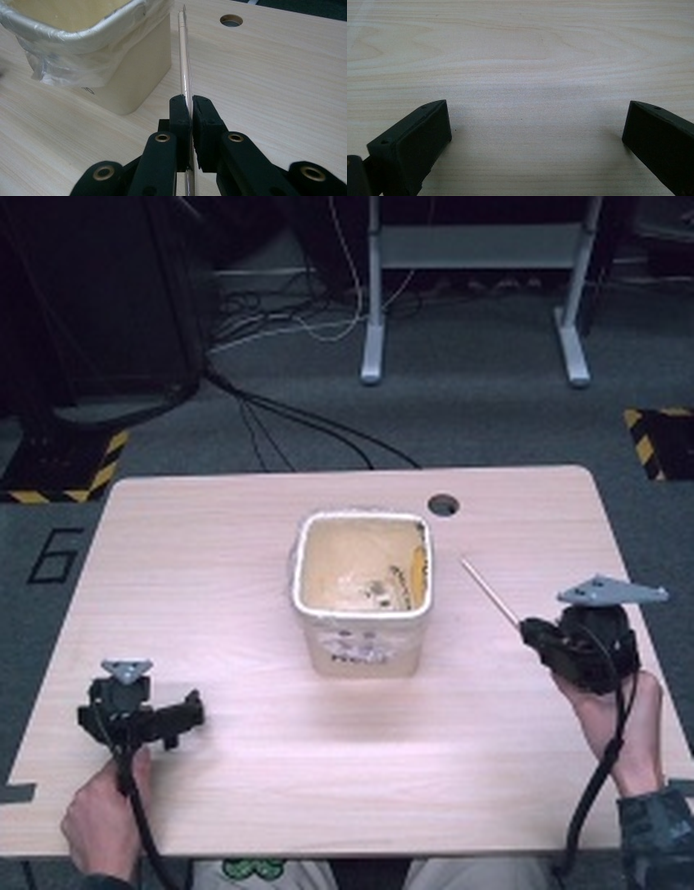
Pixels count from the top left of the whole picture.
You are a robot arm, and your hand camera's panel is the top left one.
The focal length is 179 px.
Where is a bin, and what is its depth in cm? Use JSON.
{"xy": [123, 57], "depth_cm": 19.6}
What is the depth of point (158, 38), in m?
0.239
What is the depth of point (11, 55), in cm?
37.2
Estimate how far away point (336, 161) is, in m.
0.216
